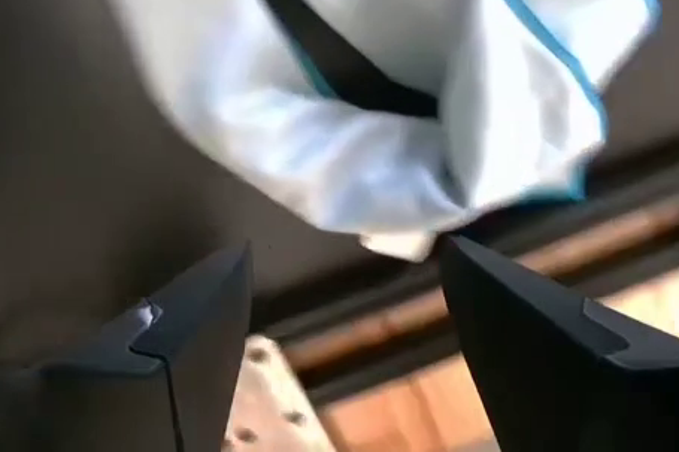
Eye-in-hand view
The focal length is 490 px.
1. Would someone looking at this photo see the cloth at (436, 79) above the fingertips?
yes
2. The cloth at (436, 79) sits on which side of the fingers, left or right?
right
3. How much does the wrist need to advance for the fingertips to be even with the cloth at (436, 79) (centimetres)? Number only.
11.3
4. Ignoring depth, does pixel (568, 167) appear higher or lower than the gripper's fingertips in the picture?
higher
